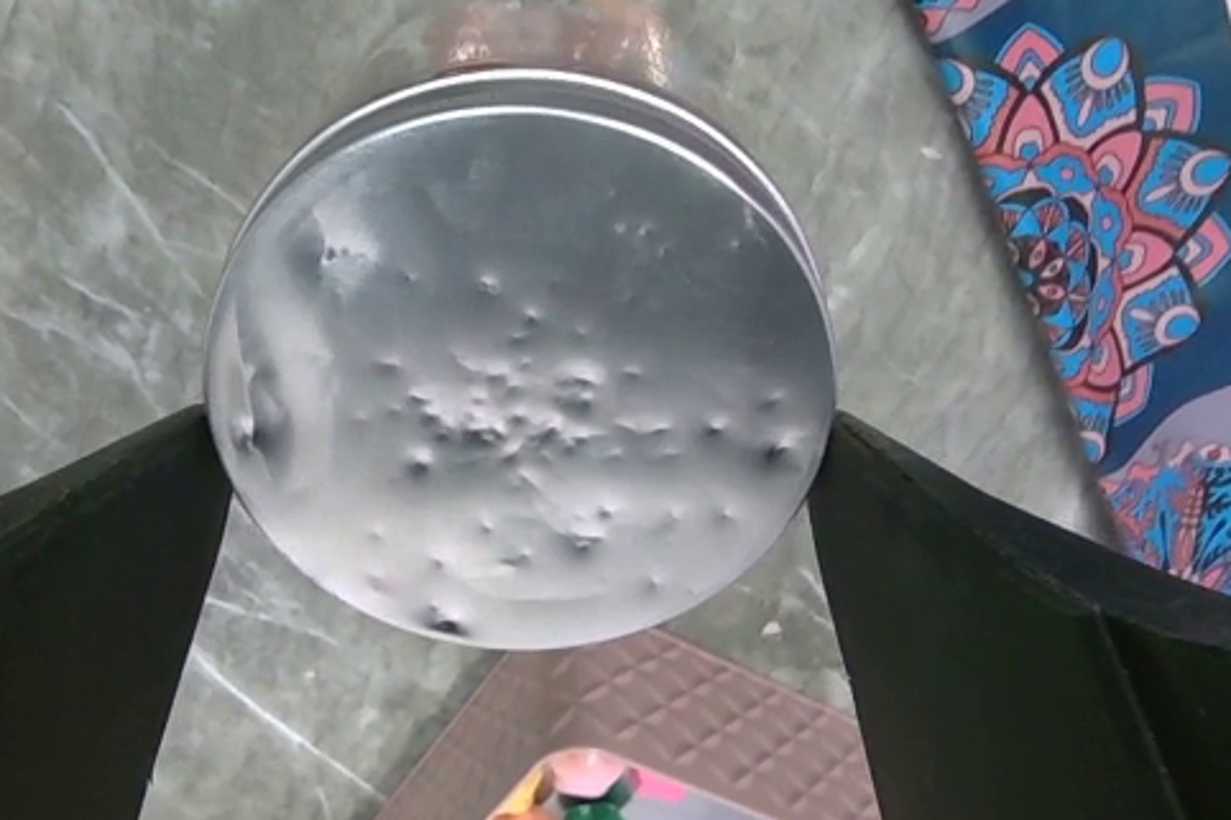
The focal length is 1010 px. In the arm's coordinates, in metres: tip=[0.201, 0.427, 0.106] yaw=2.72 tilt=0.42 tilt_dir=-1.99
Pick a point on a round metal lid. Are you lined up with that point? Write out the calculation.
Round metal lid: at (519, 379)
Going straight down, the gripper lands at: (512, 433)
Gap right in the picture ≈ 0.001 m
Gap up in the picture ≈ 0.017 m
Picture right, in the arm's axes = (cos(yaw), sin(yaw)) = (cos(2.72), sin(2.72)) = (-0.912, 0.409)
Picture up, in the arm's axes = (-sin(yaw), cos(yaw)) = (-0.409, -0.912)
Move = gap right × picture right + gap up × picture up = 0.001 × (-0.912, 0.409) + 0.017 × (-0.409, -0.912) = (-0.008, -0.015) m
Target = tip + move = (0.201, 0.427) + (-0.008, -0.015) = (0.193, 0.412) m
Length of the move = √((-0.008)² + (-0.015)²) = 0.017 m
Lined up (within 0.02 m)? 0.017 < 0.02, so yes
